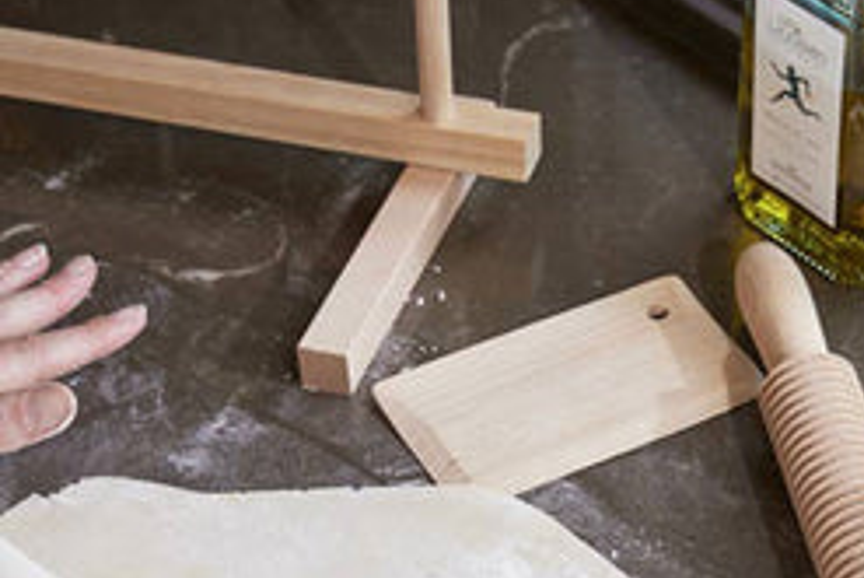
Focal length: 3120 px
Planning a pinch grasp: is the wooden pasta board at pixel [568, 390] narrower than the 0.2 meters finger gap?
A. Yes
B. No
A. Yes
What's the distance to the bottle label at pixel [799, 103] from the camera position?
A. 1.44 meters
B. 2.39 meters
A. 1.44 meters
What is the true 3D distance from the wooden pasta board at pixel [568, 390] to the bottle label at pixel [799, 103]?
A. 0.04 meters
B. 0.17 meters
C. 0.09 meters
B. 0.17 meters
